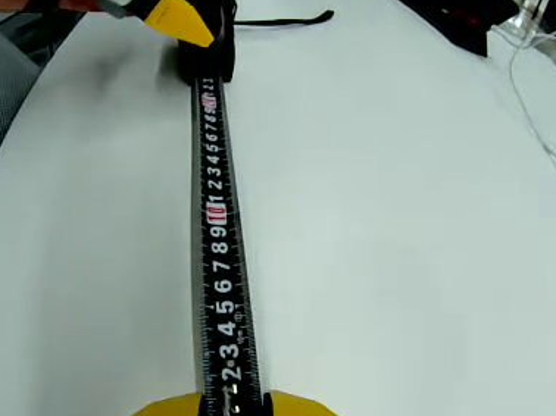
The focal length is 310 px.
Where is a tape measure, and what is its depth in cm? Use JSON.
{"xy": [221, 284], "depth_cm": 13.4}
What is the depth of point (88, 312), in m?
0.151
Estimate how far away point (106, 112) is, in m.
0.223
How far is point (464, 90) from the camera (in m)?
0.246
